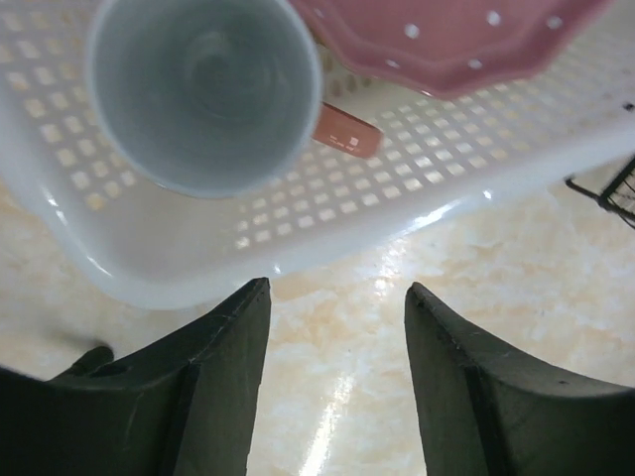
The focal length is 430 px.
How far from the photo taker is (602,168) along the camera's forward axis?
0.297 m

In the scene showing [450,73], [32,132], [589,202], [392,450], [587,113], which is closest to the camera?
[32,132]

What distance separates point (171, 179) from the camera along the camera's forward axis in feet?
0.536

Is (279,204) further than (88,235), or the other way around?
(279,204)

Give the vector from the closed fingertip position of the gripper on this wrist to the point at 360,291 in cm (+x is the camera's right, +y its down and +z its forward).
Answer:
(2.7, 2.0, 17.2)

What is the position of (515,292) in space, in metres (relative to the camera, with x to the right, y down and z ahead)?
(0.158, 0.043, 0.335)

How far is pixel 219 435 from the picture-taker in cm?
9.1

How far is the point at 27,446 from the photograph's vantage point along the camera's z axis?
41 millimetres

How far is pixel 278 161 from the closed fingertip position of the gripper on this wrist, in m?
0.055

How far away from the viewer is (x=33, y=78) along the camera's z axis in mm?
172

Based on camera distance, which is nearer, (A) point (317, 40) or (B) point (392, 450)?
(A) point (317, 40)

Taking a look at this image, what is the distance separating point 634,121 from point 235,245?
18.4 centimetres

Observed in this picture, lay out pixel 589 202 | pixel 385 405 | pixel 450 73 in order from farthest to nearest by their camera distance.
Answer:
pixel 385 405 > pixel 589 202 > pixel 450 73

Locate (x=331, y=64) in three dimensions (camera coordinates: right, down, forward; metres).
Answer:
(0.009, -0.101, 0.250)

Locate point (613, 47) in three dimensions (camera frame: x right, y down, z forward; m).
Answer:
(0.160, -0.104, 0.224)

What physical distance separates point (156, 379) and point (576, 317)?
378 mm

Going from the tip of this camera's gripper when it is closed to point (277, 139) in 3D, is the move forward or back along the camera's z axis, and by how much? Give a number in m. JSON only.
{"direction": "forward", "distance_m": 0.025}

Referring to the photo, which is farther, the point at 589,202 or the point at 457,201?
the point at 589,202

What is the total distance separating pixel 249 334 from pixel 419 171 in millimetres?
118

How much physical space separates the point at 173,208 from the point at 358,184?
9.6cm

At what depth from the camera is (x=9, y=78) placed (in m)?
0.162

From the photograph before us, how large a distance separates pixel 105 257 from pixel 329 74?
0.518 ft

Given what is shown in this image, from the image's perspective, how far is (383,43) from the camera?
21.5cm

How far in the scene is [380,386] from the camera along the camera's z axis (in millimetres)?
362

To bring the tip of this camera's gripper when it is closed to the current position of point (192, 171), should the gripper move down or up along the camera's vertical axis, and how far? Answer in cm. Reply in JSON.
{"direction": "up", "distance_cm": 4.5}

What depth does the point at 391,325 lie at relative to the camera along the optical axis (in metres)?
0.337

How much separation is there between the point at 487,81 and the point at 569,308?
8.92 inches
